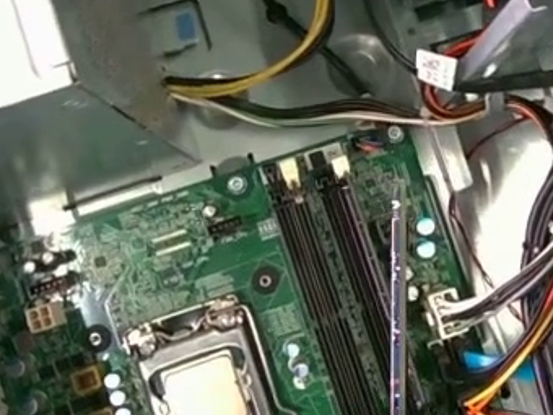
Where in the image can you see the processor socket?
(x=205, y=396)
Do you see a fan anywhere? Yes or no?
no
